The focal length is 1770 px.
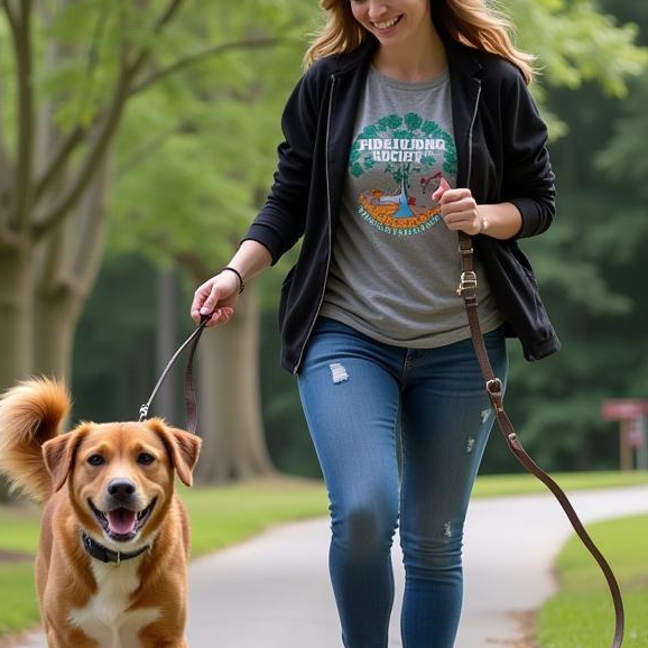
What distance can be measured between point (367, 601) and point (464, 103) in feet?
5.06

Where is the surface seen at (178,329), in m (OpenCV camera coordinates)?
(-4.16, 0.14, 50.63)

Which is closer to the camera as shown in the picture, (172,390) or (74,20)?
(74,20)

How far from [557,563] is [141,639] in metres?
10.7

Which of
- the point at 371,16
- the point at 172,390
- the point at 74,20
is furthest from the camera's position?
the point at 172,390

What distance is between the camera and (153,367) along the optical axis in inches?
2232

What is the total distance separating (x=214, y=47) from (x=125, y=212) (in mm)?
10380

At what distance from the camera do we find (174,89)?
848 inches

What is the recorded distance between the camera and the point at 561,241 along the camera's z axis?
47.1 meters

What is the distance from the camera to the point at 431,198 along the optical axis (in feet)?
17.7

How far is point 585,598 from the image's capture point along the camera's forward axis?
38.0ft

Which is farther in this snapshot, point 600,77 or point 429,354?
point 600,77

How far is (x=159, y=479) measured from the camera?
544 cm

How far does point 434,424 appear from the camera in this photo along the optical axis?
542 cm

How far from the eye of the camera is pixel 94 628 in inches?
212

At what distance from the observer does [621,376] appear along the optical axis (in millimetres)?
49009

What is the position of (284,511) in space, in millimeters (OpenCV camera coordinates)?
(-551, 2596, 24455)

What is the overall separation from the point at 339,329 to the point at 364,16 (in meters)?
0.95

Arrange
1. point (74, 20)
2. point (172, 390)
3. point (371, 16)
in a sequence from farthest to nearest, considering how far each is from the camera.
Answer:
point (172, 390) → point (74, 20) → point (371, 16)

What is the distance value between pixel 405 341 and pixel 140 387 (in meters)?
54.2

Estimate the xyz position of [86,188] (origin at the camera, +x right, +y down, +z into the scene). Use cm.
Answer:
(-305, -174, 2266)

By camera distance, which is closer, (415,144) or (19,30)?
(415,144)

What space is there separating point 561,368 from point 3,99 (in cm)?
2372
